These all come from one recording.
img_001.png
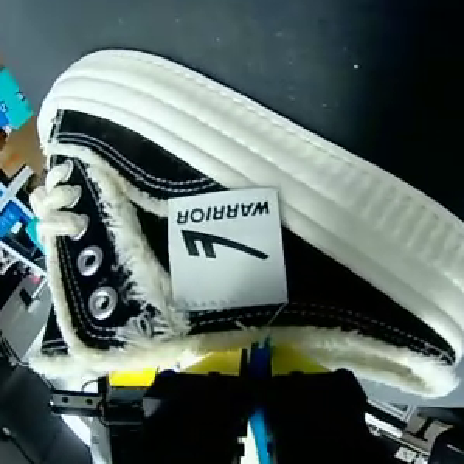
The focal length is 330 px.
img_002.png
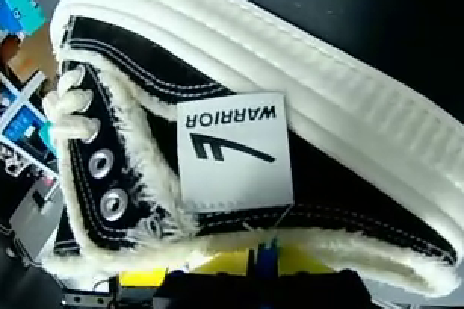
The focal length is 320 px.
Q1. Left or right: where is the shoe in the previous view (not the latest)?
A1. right

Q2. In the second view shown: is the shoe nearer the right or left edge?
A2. right

